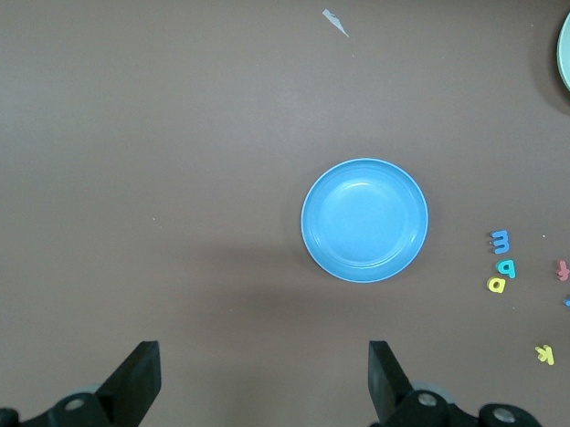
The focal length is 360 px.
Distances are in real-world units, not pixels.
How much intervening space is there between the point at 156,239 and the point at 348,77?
0.41 metres

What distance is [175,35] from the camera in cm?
55.5

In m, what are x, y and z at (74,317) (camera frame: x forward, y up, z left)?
(0.617, -0.184, 0.369)

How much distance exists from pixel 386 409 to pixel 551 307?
2.027 feet

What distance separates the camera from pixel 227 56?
1.821 ft

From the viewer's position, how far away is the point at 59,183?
1.942ft

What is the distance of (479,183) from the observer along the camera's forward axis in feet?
1.84

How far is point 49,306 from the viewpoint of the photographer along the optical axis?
2.024 feet

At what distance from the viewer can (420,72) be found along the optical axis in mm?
545

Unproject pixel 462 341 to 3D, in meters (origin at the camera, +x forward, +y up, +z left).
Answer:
(0.590, -0.217, -0.300)

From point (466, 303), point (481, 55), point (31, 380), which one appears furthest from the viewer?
point (31, 380)

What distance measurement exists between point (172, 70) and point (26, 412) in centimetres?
66.3

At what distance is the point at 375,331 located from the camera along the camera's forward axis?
1.948 feet

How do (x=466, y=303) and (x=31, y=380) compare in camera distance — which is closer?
(x=466, y=303)

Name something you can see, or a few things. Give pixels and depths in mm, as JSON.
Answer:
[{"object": "blue plate", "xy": [364, 220], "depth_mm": 566}]

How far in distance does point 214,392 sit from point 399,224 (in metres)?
0.43

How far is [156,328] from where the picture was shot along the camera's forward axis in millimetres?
611

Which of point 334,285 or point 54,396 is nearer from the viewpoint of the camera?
point 334,285
